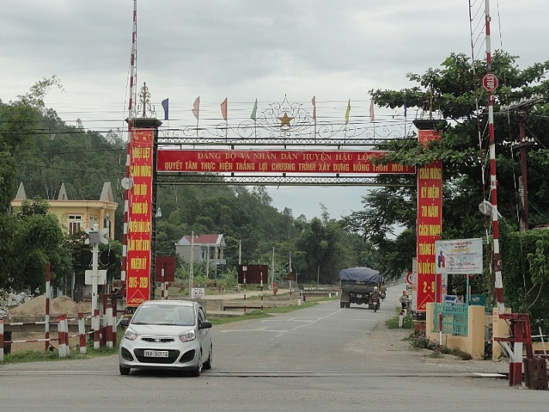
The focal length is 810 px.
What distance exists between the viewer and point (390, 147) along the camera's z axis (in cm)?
2866

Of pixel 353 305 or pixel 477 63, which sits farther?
pixel 353 305

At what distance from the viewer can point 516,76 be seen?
28719 mm

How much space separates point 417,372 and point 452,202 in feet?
43.5

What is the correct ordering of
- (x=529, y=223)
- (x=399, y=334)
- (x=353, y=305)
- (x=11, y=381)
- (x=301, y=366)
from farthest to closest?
1. (x=353, y=305)
2. (x=399, y=334)
3. (x=529, y=223)
4. (x=301, y=366)
5. (x=11, y=381)

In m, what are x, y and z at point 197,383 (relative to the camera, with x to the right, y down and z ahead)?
(-1.37, 3.16, 14.44)

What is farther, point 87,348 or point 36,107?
point 36,107

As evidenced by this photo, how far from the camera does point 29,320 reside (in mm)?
34562

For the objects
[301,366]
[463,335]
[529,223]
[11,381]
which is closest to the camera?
[11,381]

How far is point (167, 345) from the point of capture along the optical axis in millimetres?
15266

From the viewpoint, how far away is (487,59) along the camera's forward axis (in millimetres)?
18266

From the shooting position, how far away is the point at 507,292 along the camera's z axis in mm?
20422

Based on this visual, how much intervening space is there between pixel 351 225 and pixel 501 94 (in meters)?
15.2

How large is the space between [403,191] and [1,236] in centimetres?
1871

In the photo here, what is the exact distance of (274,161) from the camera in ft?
95.0

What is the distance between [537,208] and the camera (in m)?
27.9

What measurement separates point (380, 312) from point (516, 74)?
106 feet

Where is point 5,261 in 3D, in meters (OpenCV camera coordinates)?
(-11.70, 2.42, 35.41)

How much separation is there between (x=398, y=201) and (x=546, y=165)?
11.2 meters

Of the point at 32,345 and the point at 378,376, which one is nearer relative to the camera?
the point at 378,376

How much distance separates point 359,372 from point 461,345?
570cm

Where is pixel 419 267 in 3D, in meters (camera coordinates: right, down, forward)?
(5.02, 2.11, 28.16)

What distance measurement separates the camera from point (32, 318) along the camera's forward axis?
115ft
